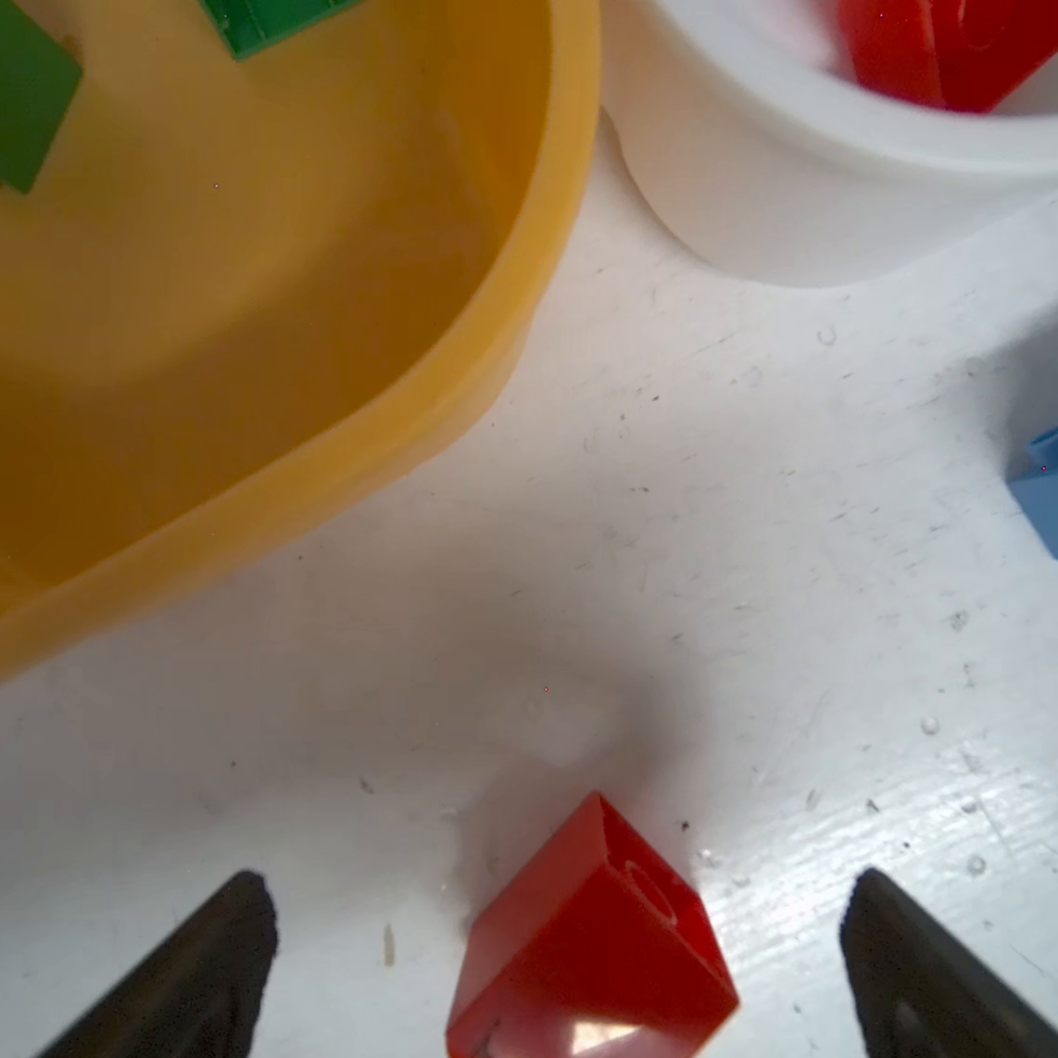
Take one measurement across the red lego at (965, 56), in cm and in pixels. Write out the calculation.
True span: about 3.7 cm
Opposite edges: (851, 56), (1052, 56)
Span in the image = 1052 - 851 = 201 px
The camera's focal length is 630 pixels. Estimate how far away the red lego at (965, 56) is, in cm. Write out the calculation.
Depth = focal length * true span / span in the image = 630 * 3.7 / 201 = 11.6 cm
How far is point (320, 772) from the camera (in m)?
0.14
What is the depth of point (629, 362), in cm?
13.5
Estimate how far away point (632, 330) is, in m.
0.14
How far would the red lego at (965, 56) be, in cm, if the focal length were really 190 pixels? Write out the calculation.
Depth = focal length * true span / span in the image = 190 * 3.7 / 201 = 3.5 cm
